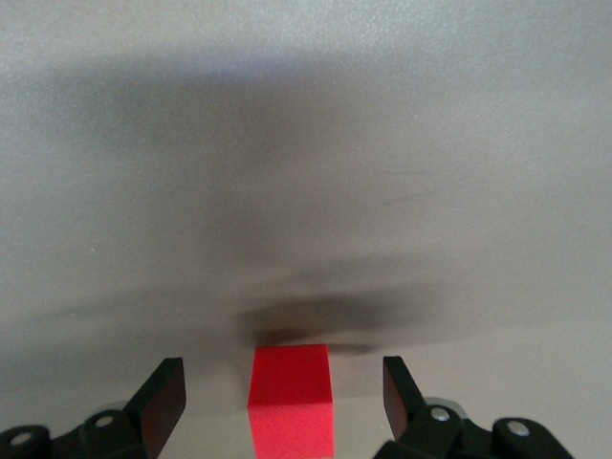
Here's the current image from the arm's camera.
<question>What's the range from the camera to the red cube located at <292, 401>?
A. 309 mm
B. 152 mm</question>
<answer>B</answer>
<question>how far between the red cube located at <292, 401> and the spot at pixel <311, 121>
A. 165 mm
B. 112 mm</question>
<answer>B</answer>
<question>Which is farther from the spot the photo was taken from, the spot at pixel <284, 281> or the spot at pixel <449, 100>?
A. the spot at pixel <449, 100>
B. the spot at pixel <284, 281></question>
<answer>B</answer>
<question>Checking: how far is the spot at pixel <529, 55> from my camera right now?
A. 127 mm
B. 257 mm</question>
<answer>A</answer>
<question>Depth-wise, which is further back, the spot at pixel <289, 350> or the spot at pixel <311, 121>?
A. the spot at pixel <289, 350>
B. the spot at pixel <311, 121></question>
<answer>A</answer>
<question>What's the as-the-crow-flies distance from the spot at pixel <529, 55> to the spot at pixel <289, 350>?
A. 297 mm
B. 154 mm</question>
<answer>B</answer>
